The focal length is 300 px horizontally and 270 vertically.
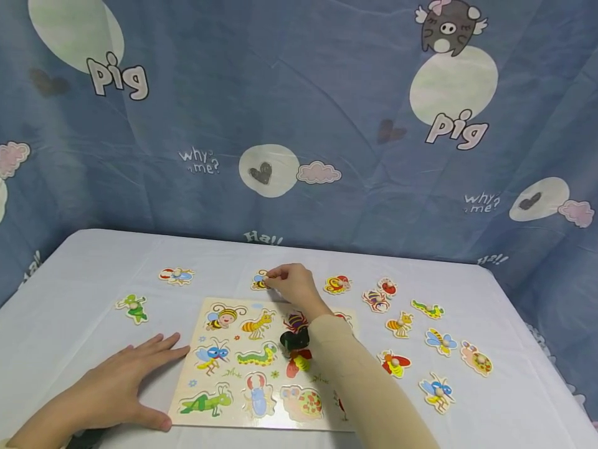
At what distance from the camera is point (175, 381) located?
457 mm

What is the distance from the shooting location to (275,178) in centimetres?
62.3

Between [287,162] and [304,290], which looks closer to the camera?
[304,290]

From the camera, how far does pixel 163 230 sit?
74.6 centimetres

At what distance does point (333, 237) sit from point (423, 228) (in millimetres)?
213

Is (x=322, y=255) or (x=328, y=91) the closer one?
(x=328, y=91)

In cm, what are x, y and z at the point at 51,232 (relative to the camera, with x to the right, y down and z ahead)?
(-53.0, 1.9, 65.0)

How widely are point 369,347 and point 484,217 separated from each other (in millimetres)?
415

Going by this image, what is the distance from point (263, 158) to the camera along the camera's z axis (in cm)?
58.3

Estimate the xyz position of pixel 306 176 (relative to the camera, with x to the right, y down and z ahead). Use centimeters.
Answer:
(1.5, -11.2, 63.6)

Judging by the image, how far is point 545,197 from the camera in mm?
672

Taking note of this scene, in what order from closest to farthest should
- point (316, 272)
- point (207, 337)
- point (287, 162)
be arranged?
1. point (207, 337)
2. point (287, 162)
3. point (316, 272)

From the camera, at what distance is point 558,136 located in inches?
22.58

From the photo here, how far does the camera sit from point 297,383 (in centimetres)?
48.0

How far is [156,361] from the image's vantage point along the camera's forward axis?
436 millimetres

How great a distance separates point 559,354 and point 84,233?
107.7cm

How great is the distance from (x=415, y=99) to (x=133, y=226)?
690mm

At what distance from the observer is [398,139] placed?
58.2 cm

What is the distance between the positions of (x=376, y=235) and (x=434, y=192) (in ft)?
0.574

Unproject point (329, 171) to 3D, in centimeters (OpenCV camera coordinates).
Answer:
(6.4, -12.3, 62.9)

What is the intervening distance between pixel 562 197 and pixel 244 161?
70.0cm

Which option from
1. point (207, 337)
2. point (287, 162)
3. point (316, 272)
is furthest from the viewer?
point (316, 272)
